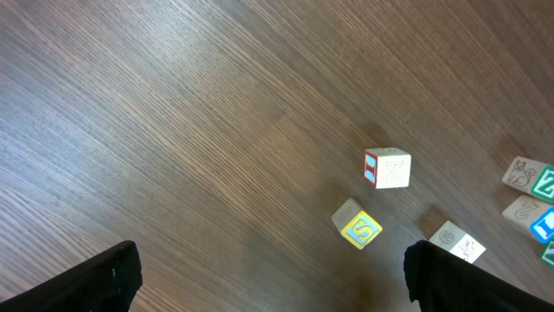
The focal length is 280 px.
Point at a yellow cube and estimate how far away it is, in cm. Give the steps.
Location: (358, 228)
Opposite edges: (339, 208), (370, 239)
Size in the image = sqrt((370 - 339)**2 + (239 - 208)**2) = 44 px
Physical size ~ 4.0 cm
Depth = focal length * physical size / size in the image = 280 * 4.0 / 44 = 25.5 cm
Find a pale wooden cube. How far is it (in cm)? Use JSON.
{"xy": [451, 238], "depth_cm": 27.5}
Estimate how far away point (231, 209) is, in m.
0.273
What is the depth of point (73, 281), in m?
0.066
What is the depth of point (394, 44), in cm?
24.8
